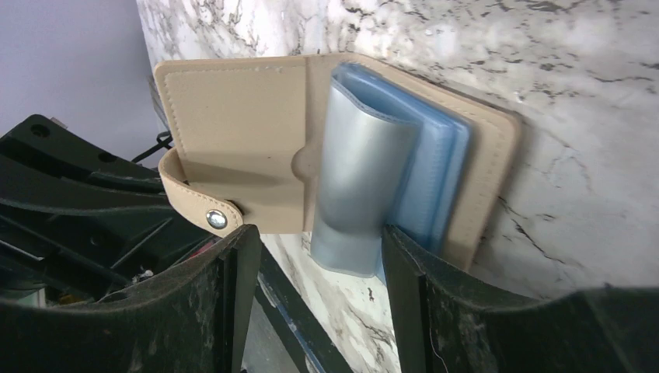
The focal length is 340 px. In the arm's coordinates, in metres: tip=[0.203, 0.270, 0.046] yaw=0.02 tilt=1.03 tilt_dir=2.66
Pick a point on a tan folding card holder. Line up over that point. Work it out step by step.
Tan folding card holder: at (245, 105)
Going straight down, the gripper lands at: (323, 229)
Gap right in the picture: about -0.026 m
Gap up in the picture: about 0.053 m
Picture right, in the arm's axes = (cos(yaw), sin(yaw)) = (cos(0.02), sin(0.02)) = (1.000, 0.020)
Picture up, in the arm's axes = (-sin(yaw), cos(yaw)) = (-0.020, 1.000)
Move = gap right * picture right + gap up * picture up = -0.026 * (1.000, 0.020) + 0.053 * (-0.020, 1.000) = (-0.027, 0.052) m
New position = tip + move = (0.203, 0.270) + (-0.027, 0.052) = (0.176, 0.322) m
Length of the move = sqrt((-0.027)^2 + 0.052^2) = 0.059 m
Lined up to begin with (within 0.02 m)? 0.059 >= 0.02, so no
